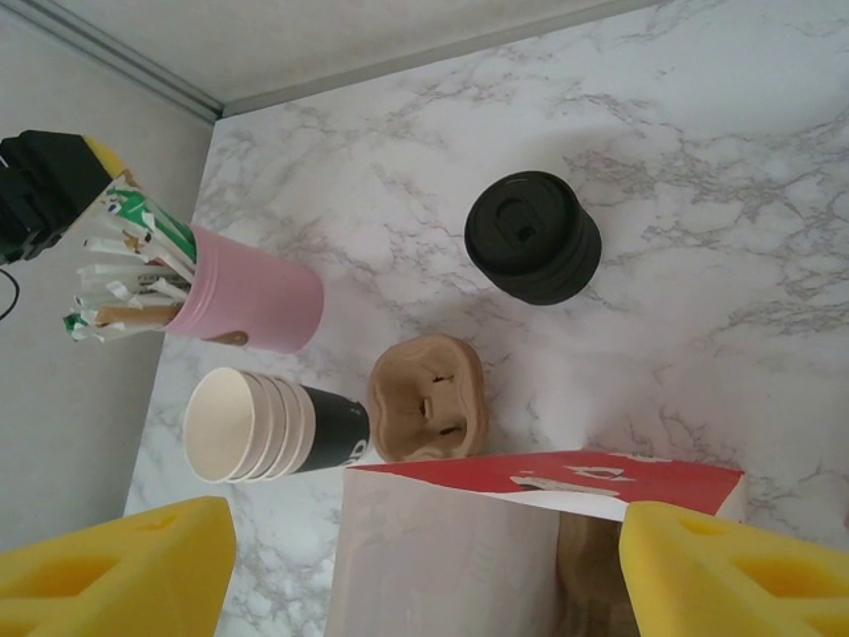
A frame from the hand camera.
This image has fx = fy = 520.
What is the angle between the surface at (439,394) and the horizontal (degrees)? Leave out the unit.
6
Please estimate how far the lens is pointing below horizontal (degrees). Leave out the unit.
53
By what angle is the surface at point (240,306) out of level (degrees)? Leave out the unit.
89
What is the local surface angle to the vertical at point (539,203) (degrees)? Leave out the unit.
81
